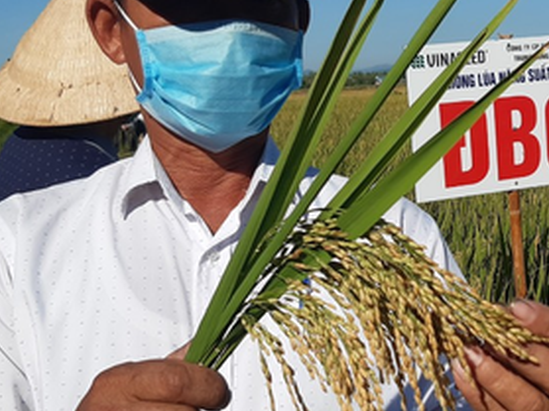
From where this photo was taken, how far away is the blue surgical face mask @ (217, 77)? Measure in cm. The depth is 95.5 centimetres.
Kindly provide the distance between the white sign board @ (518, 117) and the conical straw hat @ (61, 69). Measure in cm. About 95.4 centimetres, straight-line.
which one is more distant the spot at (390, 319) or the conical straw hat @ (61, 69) The farther one is the conical straw hat @ (61, 69).
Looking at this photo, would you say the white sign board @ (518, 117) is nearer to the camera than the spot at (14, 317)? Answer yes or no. no
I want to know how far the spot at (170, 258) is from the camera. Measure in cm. 95.7 centimetres.
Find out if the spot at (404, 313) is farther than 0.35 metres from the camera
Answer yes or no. yes
